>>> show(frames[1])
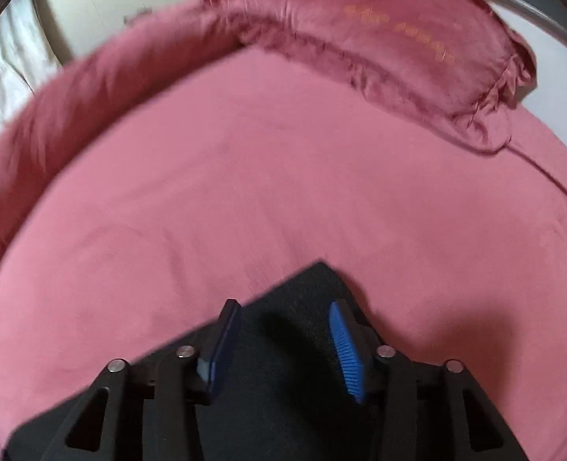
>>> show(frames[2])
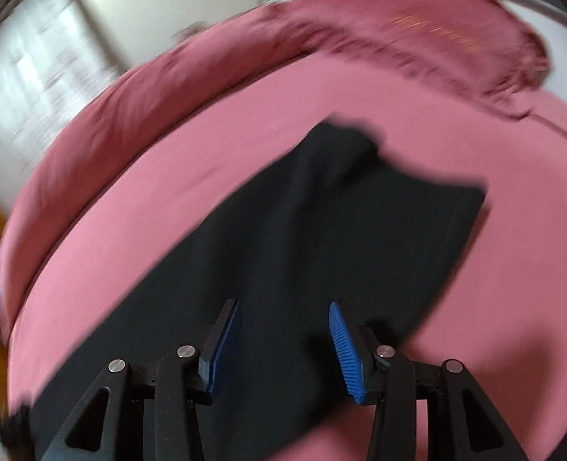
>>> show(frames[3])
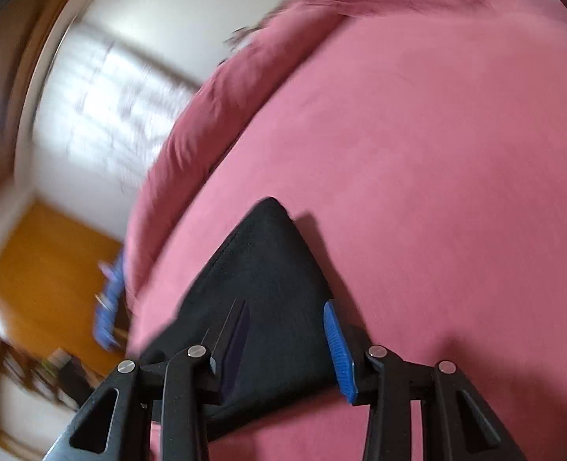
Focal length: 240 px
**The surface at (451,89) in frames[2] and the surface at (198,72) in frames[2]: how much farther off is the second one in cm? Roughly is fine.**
20 centimeters.

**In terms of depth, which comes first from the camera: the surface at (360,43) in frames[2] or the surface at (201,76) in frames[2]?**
The surface at (360,43) in frames[2].

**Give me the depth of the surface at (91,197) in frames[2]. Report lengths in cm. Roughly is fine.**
53 centimeters.

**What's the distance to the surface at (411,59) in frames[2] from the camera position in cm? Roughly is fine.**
35 centimeters.

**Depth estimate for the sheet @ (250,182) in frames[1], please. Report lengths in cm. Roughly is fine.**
25 centimeters.

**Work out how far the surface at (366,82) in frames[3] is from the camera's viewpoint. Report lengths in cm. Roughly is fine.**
35 centimeters.

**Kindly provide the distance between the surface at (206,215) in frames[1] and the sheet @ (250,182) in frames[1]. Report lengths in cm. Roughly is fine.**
6 centimeters.

